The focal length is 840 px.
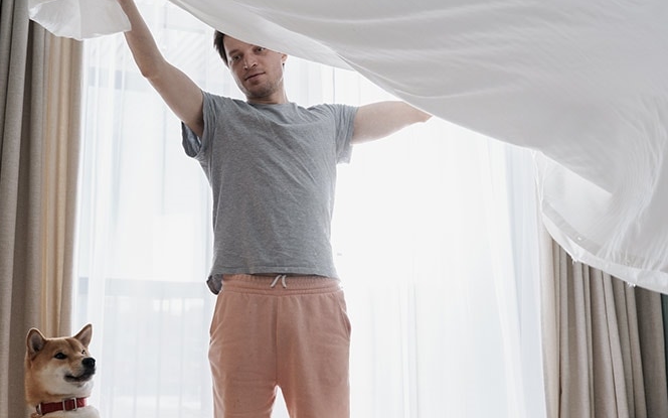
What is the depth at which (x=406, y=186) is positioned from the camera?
3586 mm

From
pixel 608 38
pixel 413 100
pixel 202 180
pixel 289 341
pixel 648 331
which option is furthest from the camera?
pixel 648 331

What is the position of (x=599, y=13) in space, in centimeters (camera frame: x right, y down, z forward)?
(40, -29, 128)

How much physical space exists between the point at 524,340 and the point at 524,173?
733 mm

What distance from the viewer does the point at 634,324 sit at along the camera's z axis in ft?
12.5

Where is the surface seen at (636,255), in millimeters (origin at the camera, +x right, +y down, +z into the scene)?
(466, 71, 1335)

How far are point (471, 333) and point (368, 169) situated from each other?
2.68ft

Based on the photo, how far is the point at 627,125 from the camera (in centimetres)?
134

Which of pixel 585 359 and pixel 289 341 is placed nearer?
pixel 289 341

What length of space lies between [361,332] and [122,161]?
3.85 feet

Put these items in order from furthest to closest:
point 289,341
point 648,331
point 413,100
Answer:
point 648,331 > point 289,341 > point 413,100

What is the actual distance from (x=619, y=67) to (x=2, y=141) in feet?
7.07

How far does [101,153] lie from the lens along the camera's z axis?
305cm

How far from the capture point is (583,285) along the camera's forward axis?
3.71 meters

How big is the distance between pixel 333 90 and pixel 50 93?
1.12 metres

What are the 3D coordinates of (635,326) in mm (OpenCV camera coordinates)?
(1322, 517, 3803)

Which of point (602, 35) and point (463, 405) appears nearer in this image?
point (602, 35)

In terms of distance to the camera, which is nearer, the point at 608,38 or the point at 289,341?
the point at 608,38

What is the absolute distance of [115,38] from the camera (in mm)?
3114

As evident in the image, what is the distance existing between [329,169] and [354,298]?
4.59ft

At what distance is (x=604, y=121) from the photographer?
1.36 m

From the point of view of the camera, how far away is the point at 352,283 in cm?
343

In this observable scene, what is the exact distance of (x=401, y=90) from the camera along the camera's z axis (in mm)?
1533
